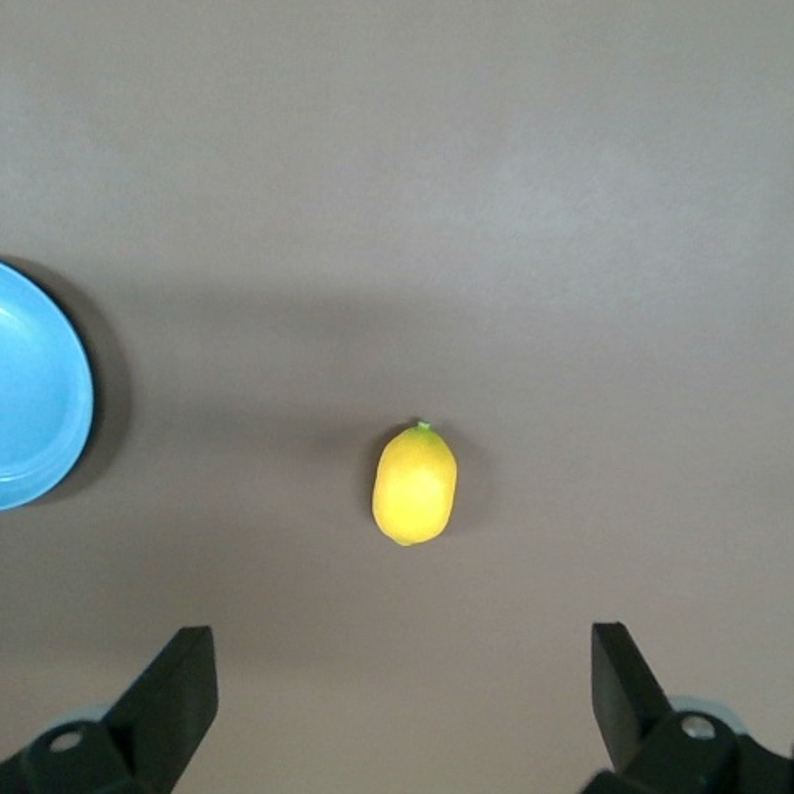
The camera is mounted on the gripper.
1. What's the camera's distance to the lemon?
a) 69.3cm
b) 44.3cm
b
